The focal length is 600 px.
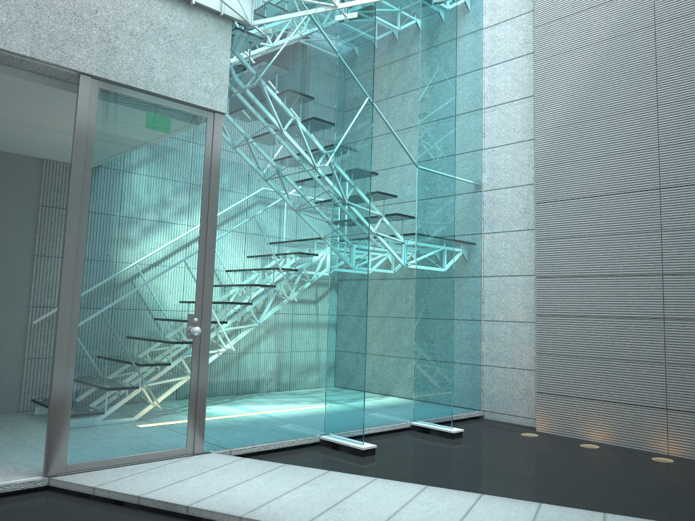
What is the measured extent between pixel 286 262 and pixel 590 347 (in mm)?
2431

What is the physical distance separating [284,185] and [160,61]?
1.10 metres

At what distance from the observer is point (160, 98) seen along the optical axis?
3469mm

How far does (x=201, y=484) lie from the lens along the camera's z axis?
2.88 meters

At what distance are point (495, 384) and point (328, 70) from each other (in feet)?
10.1

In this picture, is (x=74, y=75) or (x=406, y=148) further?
(x=406, y=148)

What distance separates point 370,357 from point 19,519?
2535 millimetres

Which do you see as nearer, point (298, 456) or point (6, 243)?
point (298, 456)

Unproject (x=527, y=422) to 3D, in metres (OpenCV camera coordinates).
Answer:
(1.53, 1.55, 5.09)

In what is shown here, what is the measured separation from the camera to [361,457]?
12.4 feet

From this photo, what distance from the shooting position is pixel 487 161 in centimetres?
567

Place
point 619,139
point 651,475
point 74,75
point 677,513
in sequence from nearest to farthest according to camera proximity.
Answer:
1. point 677,513
2. point 74,75
3. point 651,475
4. point 619,139

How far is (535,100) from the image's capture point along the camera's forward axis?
5.16 metres

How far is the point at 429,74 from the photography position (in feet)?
16.5

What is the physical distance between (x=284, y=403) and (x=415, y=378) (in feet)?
4.26

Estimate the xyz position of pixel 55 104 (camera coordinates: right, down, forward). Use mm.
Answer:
(-1717, -795, 3543)

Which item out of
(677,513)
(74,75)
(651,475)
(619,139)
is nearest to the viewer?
(677,513)

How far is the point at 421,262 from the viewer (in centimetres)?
489

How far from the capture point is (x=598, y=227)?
183 inches

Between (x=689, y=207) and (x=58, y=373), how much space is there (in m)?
4.10

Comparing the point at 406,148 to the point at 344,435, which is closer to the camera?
the point at 344,435

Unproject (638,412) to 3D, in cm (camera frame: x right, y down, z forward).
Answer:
(207, 123, 429)

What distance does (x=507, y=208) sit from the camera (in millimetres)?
5460
